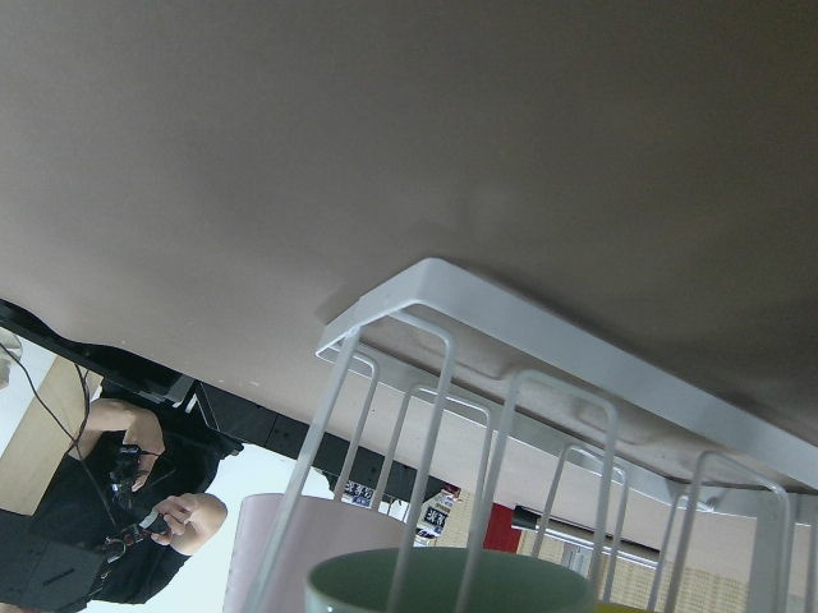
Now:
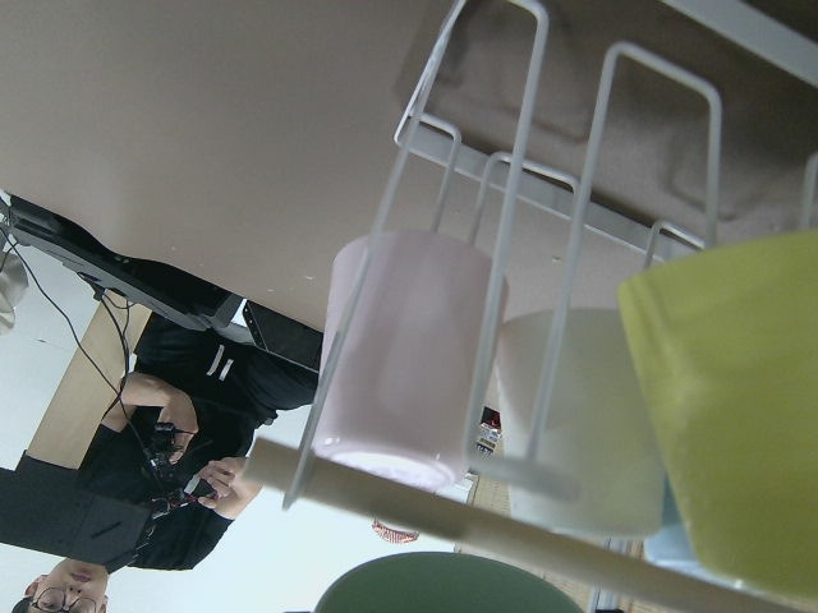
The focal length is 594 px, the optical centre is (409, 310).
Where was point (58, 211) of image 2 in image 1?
[8, 301]
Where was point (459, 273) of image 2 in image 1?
[359, 544]
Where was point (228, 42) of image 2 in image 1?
[154, 263]
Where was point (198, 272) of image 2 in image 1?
[151, 359]
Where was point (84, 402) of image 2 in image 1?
[40, 447]
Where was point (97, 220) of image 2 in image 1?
[47, 314]
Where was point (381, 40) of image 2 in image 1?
[297, 295]
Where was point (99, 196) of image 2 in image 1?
[46, 302]
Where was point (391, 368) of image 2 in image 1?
out of view
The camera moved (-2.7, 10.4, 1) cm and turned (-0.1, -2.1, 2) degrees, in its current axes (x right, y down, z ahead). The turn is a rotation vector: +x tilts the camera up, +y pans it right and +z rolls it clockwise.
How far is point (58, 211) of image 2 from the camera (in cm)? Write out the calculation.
Match in image 1: (8, 301)
Lens distortion: small
Corrected for the turn = (8, 301) rotated by (0.1, 2.1, -2) degrees = (39, 313)
Parallax in y = 313 - 211 = 102 px
Pixels from centre = 313 - 310 = 3 px
Depth = (focal length · move down - pixels from centre · move ahead) / parallax = (594 · 10.4 - 3 · 1) / 102 = (6177.6 - 3) / 102 = 6174.6 / 102 = 60.5 cm
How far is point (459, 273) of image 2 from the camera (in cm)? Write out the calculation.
Match in image 1: (359, 544)
Lens distortion: small
Corrected for the turn = (359, 544) rotated by (0.1, 2.1, -2) degrees = (389, 544)
Parallax in y = 544 - 273 = 271 px
Pixels from centre = 544 - 310 = 234 px
Depth = (focal length · move down - pixels from centre · move ahead) / parallax = (594 · 10.4 - 234 · 1) / 271 = (6177.6 - 234) / 271 = 5943.6 / 271 = 21.9 cm
